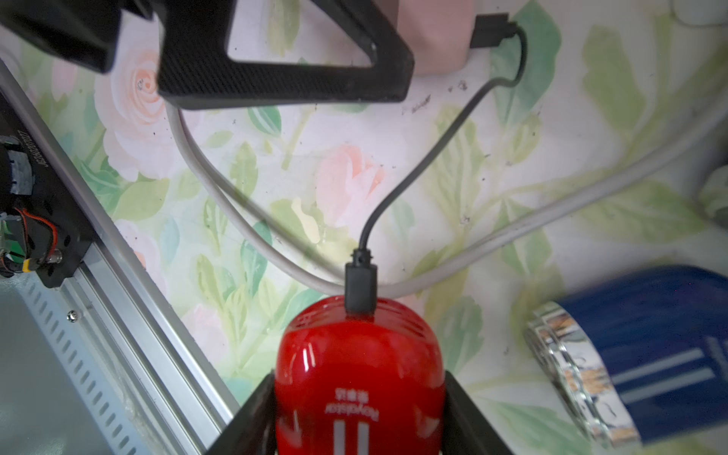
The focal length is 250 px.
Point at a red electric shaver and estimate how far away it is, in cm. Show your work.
Position in the image: (358, 374)
Edge pixels: (275, 375), (444, 375)
Span in pixels = 444 − 275 = 169 px
Physical span ≈ 5.1 cm
Distance = focal length × physical span / span in pixels = 250 × 5.1 / 169 = 7.5 cm
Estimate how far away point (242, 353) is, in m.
0.18
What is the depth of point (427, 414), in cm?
7.2
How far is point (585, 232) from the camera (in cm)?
11.9
